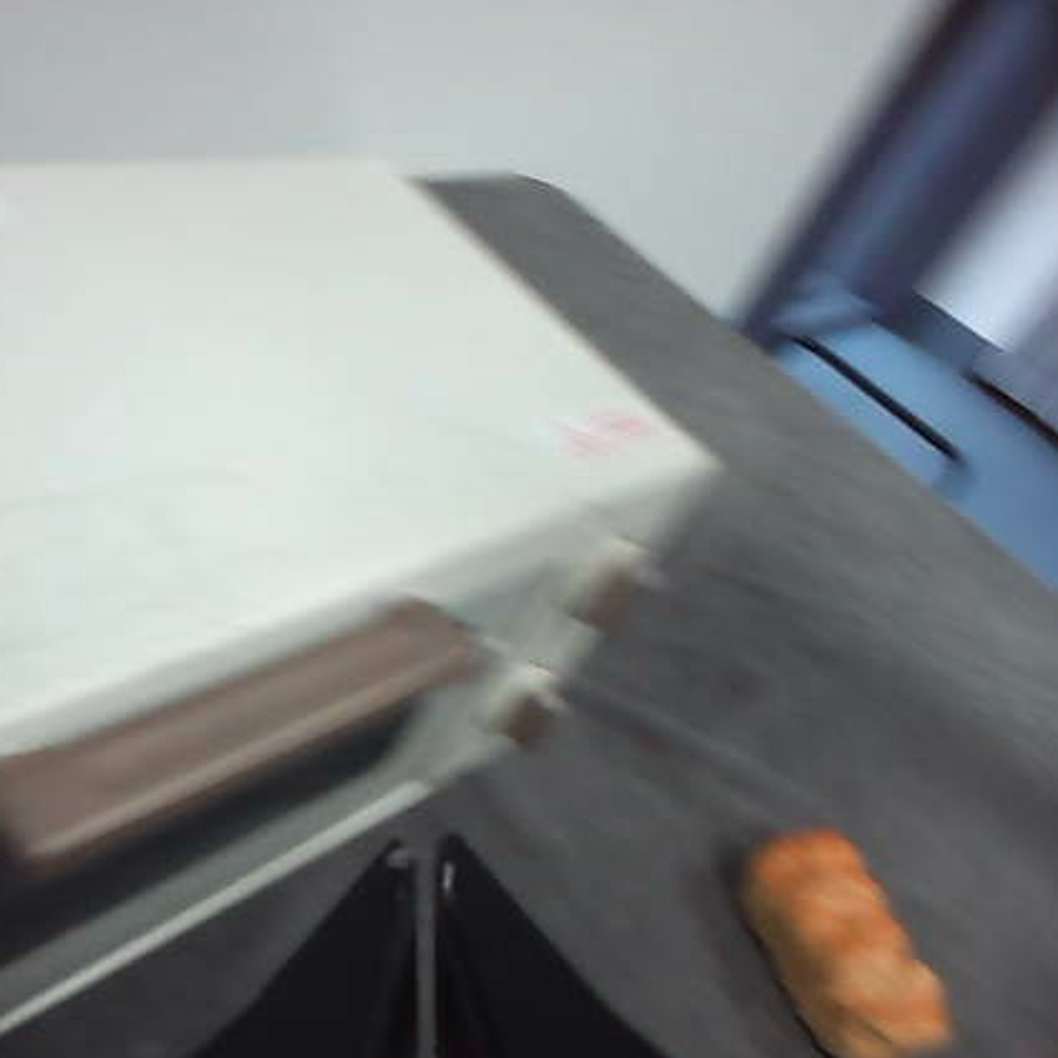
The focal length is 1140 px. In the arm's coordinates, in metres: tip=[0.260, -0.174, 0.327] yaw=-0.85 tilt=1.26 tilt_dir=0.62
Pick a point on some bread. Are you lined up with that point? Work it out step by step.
Bread: pixel (845, 943)
Spot straight below the gripper: below the image
Error right in the image ~ 0.269 m
Error up in the image ~ 0.216 m
Image right, in the arm's axes = (cos(yaw), sin(yaw)) = (cos(-0.85), sin(-0.85)) = (0.660, -0.751)
Image up, in the arm's axes = (-sin(yaw), cos(yaw)) = (0.751, 0.660)
Move = error right * image right + error up * image up = 0.269 * (0.660, -0.751) + 0.216 * (0.751, 0.660) = (0.340, -0.059) m
Goal = tip + move = (0.260, -0.174) + (0.340, -0.059) = (0.600, -0.233) m
Distance to move = sqrt(0.340**2 + (-0.059)**2) = 0.345 m
Lined up (within 0.02 m)? 0.345 >= 0.02, so no
